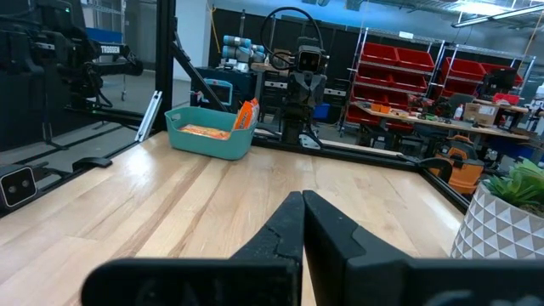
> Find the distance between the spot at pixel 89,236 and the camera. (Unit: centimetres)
33
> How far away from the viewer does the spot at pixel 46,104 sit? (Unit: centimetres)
265
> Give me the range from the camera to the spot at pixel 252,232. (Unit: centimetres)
39
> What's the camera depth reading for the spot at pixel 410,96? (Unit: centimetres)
326
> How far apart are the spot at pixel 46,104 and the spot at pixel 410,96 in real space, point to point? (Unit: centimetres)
389
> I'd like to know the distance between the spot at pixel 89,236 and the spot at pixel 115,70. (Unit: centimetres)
52
